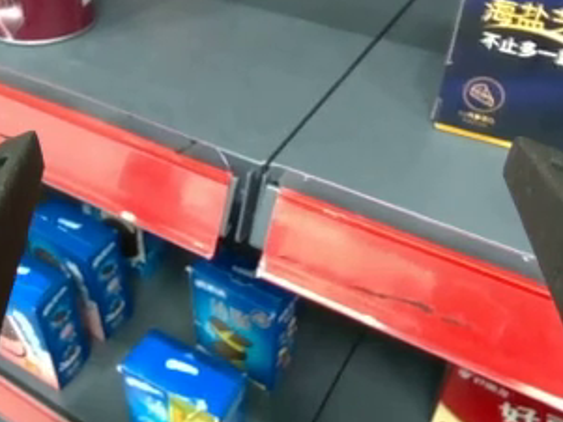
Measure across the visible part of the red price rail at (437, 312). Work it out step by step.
Actual span ≈ 4.3 cm
Endpoints: (421, 348), (465, 253)
Apparent span = √((465 - 421)² + (348 - 253)²) = 105 px
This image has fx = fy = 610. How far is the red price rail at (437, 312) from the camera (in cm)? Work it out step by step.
Depth = focal length × actual span / apparent span = 610 × 4.3 / 105 = 25.0 cm
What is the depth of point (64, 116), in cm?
31.5
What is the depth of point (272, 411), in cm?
62.8
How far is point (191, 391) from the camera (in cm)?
50.9
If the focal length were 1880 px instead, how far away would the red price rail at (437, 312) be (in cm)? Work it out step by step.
Depth = focal length × actual span / apparent span = 1880 × 4.3 / 105 = 77.0 cm
